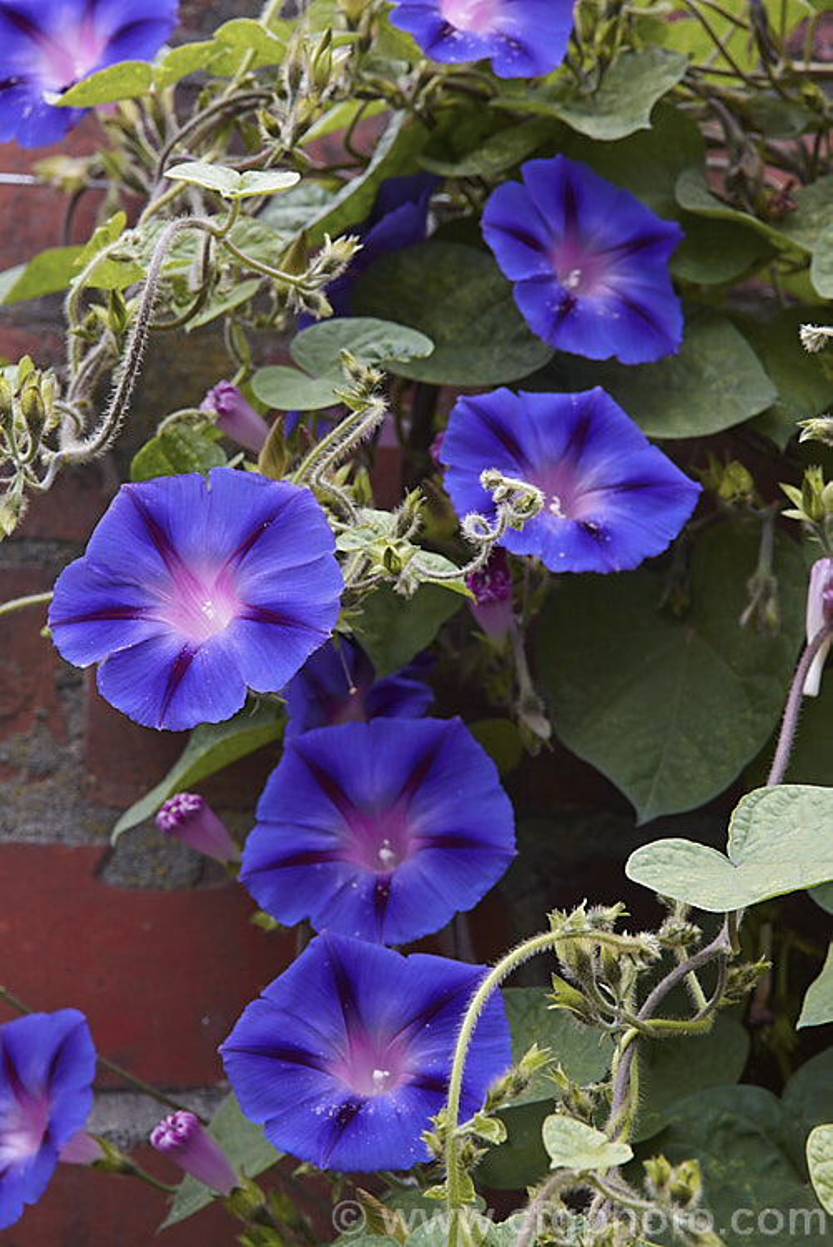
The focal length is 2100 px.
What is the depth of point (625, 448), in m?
0.609
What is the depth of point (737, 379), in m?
0.650
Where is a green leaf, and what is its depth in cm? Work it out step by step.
Location: (670, 672)
Edge pixels: (581, 755), (797, 549)
Size in pixels = √((797 − 581)² + (755 − 549)²) = 298 px
Actual size ≈ 9.3 cm
Distance from the camera = focal length × actual size ÷ size in pixels = 2100 × 9.3 ÷ 298 = 65.5 cm
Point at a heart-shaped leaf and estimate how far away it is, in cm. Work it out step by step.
Location: (581, 1146)
Edge pixels: (544, 1134), (627, 1161)
Size in pixels = √((627 − 544)² + (1161 − 1134)²) = 87 px
Actual size ≈ 1.9 cm
Distance from the camera = focal length × actual size ÷ size in pixels = 2100 × 1.9 ÷ 87 = 45.9 cm
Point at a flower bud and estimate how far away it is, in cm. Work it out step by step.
Location: (195, 1151)
Edge pixels: (162, 1121), (233, 1189)
Size in pixels = √((233 − 162)² + (1189 − 1121)²) = 98 px
Actual size ≈ 2.9 cm
Distance from the camera = focal length × actual size ÷ size in pixels = 2100 × 2.9 ÷ 98 = 62.1 cm
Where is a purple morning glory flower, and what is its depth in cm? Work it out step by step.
Location: (200, 594)
Edge pixels: (70, 660), (330, 531)
Size in pixels = √((330 − 70)² + (660 − 531)²) = 290 px
Actual size ≈ 7.3 cm
Distance from the camera = focal length × actual size ÷ size in pixels = 2100 × 7.3 ÷ 290 = 52.9 cm
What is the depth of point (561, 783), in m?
0.710
